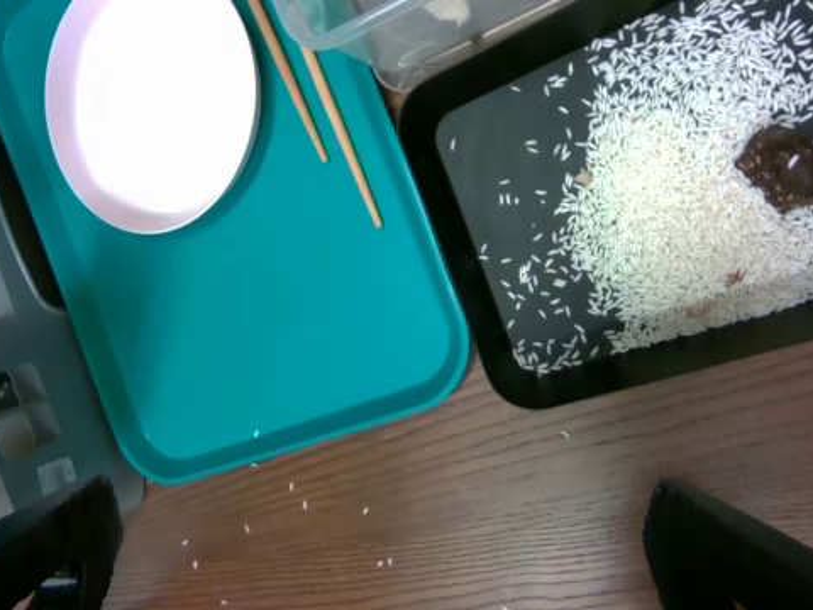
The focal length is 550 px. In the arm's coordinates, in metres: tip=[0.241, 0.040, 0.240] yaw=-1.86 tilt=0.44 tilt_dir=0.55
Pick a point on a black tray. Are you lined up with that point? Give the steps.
Black tray: at (525, 295)
Going straight down, the gripper lands at: (522, 307)
Error right in the picture ≈ 0.002 m
Error up in the picture ≈ 0.008 m
Picture right, in the arm's axes = (cos(yaw), sin(yaw)) = (cos(-1.86), sin(-1.86)) = (-0.285, -0.958)
Picture up, in the arm's axes = (-sin(yaw), cos(yaw)) = (0.958, -0.285)
Move = error right × picture right + error up × picture up = 0.002 × (-0.285, -0.958) + 0.008 × (0.958, -0.285) = (0.007, -0.004) m
Goal = tip + move = (0.241, 0.040) + (0.007, -0.004) = (0.248, 0.036) m
Distance to move = √(0.007² + (-0.004)²) = 0.008 m
Lined up (within 0.02 m)? 0.008 < 0.02, so yes
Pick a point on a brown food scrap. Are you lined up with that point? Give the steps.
Brown food scrap: at (790, 163)
Going straight down, the gripper lands at: (522, 307)
Error right in the picture ≈ 0.126 m
Error up in the picture ≈ 0.079 m
Picture right, in the arm's axes = (cos(yaw), sin(yaw)) = (cos(-1.86), sin(-1.86)) = (-0.285, -0.958)
Picture up, in the arm's axes = (-sin(yaw), cos(yaw)) = (0.958, -0.285)
Move = error right × picture right + error up × picture up = 0.126 × (-0.285, -0.958) + 0.079 × (0.958, -0.285) = (0.040, -0.143) m
Goal = tip + move = (0.241, 0.040) + (0.040, -0.143) = (0.281, -0.103) m
Distance to move = √(0.040² + (-0.143)²) = 0.148 m
Lined up (within 0.02 m)? 0.148 ≥ 0.02, so no
